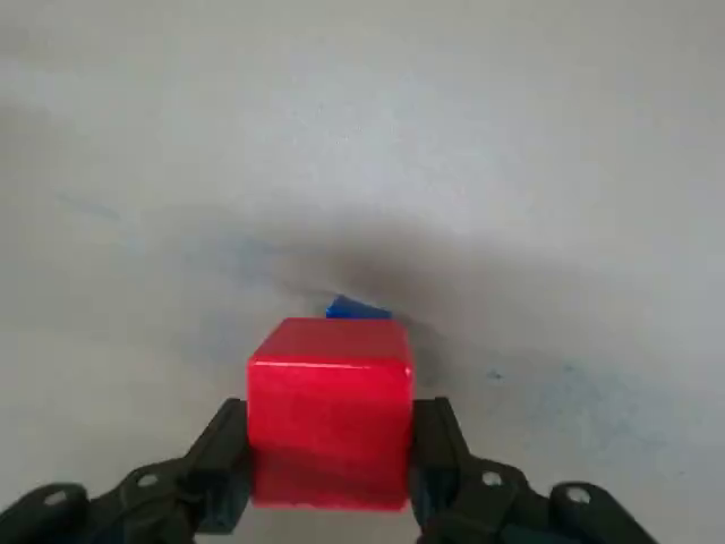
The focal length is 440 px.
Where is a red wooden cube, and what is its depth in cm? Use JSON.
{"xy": [329, 410], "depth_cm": 11.6}
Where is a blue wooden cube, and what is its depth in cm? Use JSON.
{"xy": [356, 309], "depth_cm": 22.5}
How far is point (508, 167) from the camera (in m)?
0.220
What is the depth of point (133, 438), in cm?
25.1
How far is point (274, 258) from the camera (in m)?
0.232
